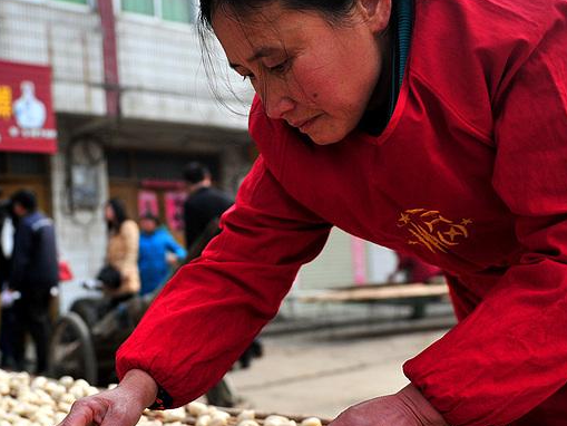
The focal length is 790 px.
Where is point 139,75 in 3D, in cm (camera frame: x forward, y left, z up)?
(873, 160, 154)

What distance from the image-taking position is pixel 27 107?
7.55 meters

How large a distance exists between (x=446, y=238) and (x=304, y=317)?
944 centimetres

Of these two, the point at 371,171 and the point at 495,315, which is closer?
the point at 495,315

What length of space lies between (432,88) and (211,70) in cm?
40

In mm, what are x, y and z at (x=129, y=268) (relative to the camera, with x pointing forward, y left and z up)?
(5209, 1026, -368)

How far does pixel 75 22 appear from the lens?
27.1ft

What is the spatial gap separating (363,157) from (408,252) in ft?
1.00

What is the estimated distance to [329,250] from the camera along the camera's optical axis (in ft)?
37.0

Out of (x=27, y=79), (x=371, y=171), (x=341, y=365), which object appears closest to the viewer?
(x=371, y=171)

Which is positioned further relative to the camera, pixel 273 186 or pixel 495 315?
pixel 273 186

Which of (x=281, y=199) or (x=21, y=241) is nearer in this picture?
(x=281, y=199)

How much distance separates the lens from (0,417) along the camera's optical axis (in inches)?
74.6

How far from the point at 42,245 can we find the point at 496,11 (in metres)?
4.69

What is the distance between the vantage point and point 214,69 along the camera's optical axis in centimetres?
122

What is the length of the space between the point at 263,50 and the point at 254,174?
1.32 feet

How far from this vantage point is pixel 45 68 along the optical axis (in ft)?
25.3

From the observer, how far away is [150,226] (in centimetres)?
576

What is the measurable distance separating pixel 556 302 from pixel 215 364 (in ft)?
1.77

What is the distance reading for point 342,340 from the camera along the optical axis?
8062mm

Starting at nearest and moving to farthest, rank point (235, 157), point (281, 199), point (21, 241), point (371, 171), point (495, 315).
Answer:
1. point (495, 315)
2. point (371, 171)
3. point (281, 199)
4. point (21, 241)
5. point (235, 157)

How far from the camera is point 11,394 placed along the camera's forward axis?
88.7 inches

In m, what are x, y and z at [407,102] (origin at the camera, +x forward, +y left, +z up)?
(0.96, -0.15, 0.13)
